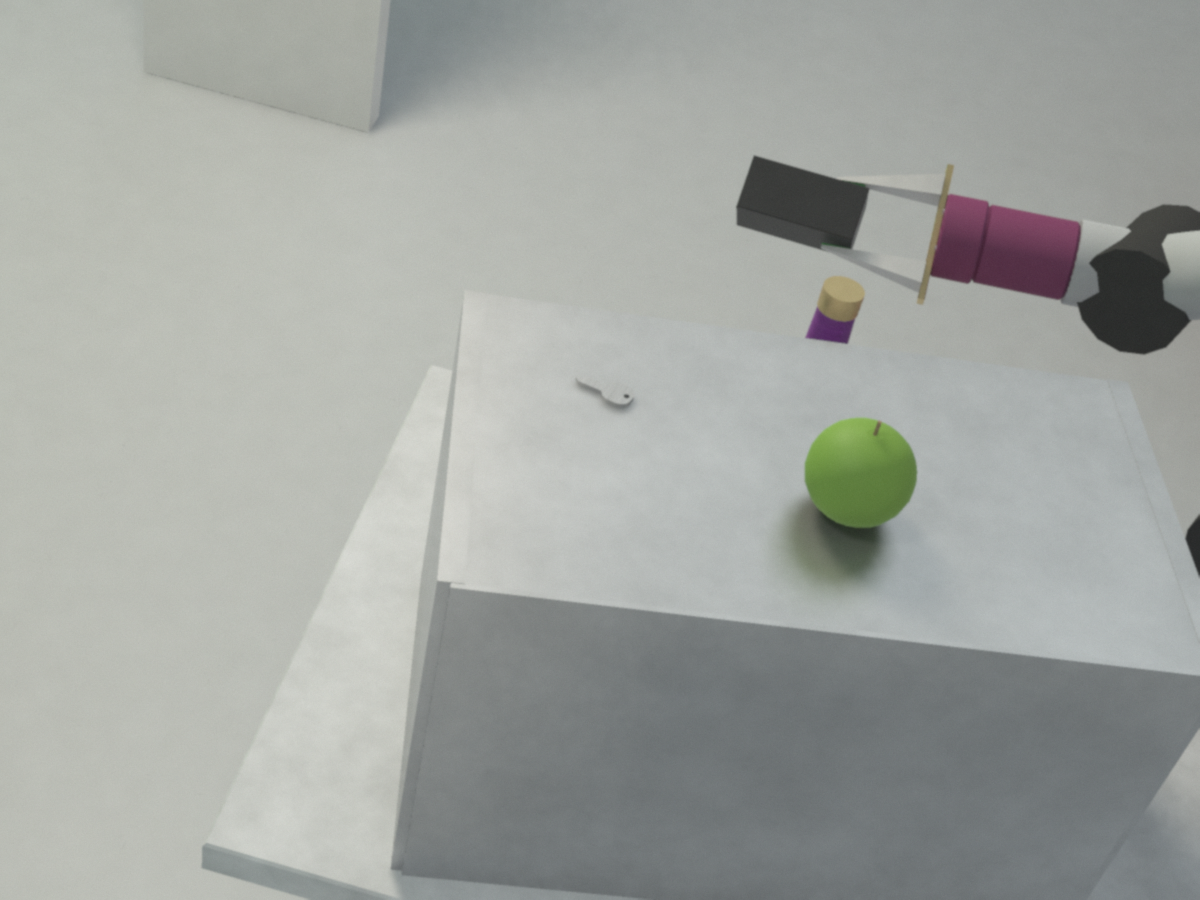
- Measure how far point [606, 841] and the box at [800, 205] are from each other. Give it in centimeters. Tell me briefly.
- Straight line: 61.2 centimetres.
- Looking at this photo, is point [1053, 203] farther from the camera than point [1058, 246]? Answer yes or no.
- yes
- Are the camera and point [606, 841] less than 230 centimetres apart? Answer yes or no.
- yes
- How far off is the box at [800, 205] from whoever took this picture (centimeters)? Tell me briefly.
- 145.7 centimetres from the camera.
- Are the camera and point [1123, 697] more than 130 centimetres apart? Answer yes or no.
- no
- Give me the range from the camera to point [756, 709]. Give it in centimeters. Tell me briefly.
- Roughly 100.7 centimetres.
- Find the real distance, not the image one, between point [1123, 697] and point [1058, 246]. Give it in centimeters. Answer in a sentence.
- My estimate is 53.0 centimetres.
